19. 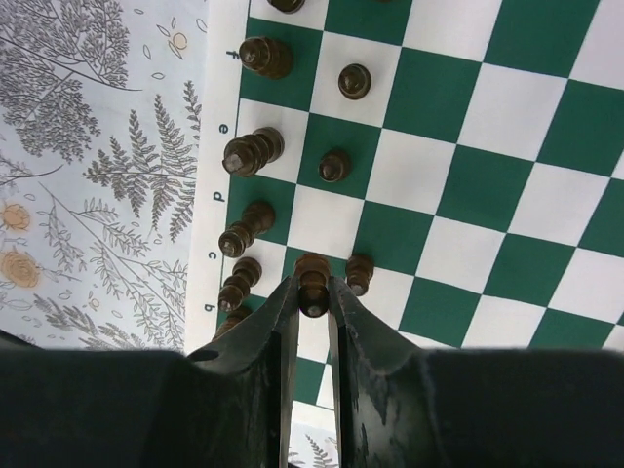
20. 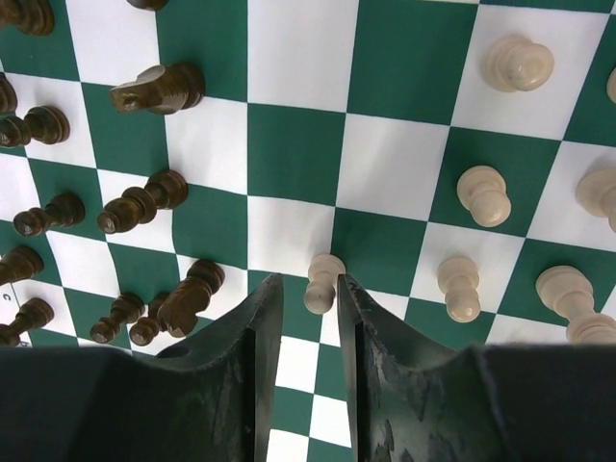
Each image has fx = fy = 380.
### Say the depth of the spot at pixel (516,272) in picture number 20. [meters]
0.150 meters.

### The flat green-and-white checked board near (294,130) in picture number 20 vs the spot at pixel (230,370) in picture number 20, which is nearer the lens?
The spot at pixel (230,370) in picture number 20.

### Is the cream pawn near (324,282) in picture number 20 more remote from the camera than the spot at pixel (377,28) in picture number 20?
Yes.

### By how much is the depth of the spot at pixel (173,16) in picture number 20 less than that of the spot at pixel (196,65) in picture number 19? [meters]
0.058 meters.

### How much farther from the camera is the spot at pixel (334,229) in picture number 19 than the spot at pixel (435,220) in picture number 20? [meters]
0.063 meters.

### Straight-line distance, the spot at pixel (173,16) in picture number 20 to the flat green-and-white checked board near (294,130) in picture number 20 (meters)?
0.059 meters.

